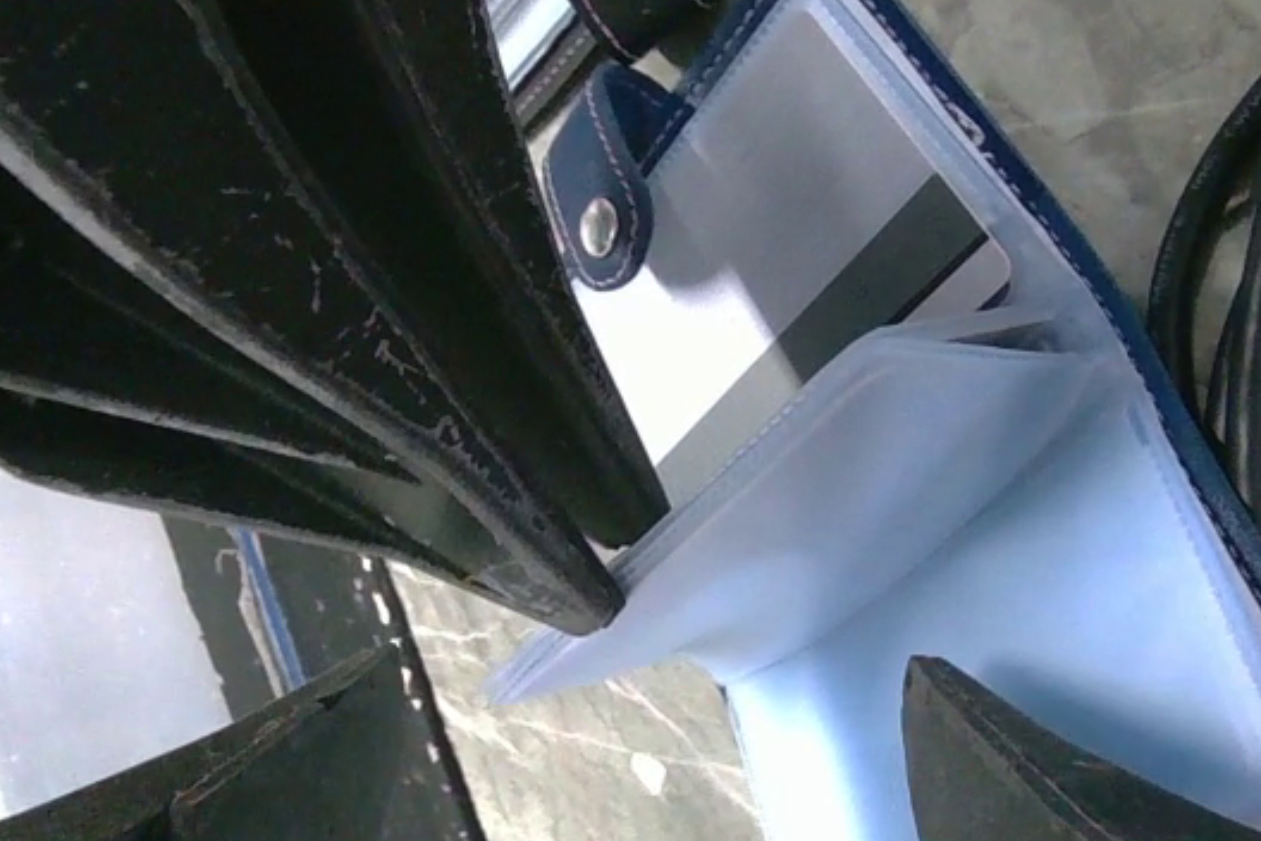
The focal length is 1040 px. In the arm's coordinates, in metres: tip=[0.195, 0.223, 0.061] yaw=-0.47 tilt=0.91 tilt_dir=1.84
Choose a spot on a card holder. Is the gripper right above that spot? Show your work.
Card holder: pixel (1023, 529)
Going straight down, the gripper lands at: (718, 648)
Gap right in the image ≈ 0.038 m
Gap up in the image ≈ 0.022 m
Image right, in the arm's axes = (cos(yaw), sin(yaw)) = (cos(-0.47), sin(-0.47)) = (0.892, -0.453)
Image up, in the arm's axes = (-sin(yaw), cos(yaw)) = (0.453, 0.892)
Move = gap right * image right + gap up * image up = 0.038 * (0.892, -0.453) + 0.022 * (0.453, 0.892) = (0.044, 0.002) m
Target = tip + move = (0.195, 0.223) + (0.044, 0.002) = (0.239, 0.225) m
Distance to move = sqrt(0.044^2 + 0.002^2) = 0.044 m
Lined up (within 0.02 m)? 0.044 >= 0.02, so no
